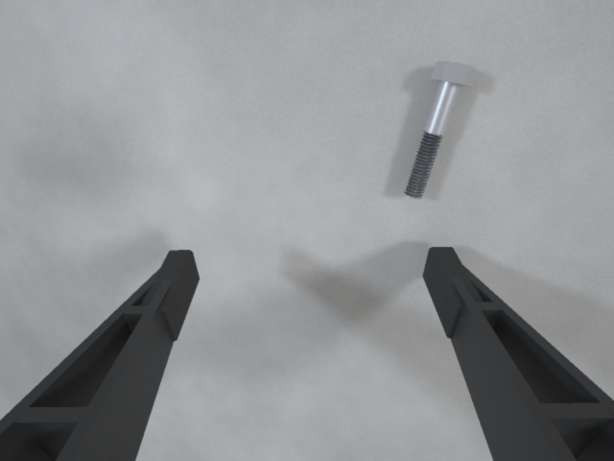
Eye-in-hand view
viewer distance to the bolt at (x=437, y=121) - 10 cm
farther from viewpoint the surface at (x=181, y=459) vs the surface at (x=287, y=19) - the surface at (x=181, y=459)
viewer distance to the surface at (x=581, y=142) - 9 cm
